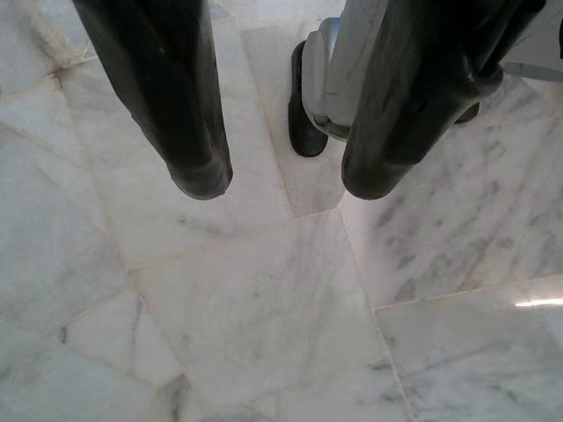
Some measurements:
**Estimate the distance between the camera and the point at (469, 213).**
About 667 millimetres.

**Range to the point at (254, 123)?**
About 608 millimetres from the camera.

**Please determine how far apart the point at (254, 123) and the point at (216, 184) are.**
They're about 537 millimetres apart.

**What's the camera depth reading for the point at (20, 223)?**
I'd say 613 millimetres.

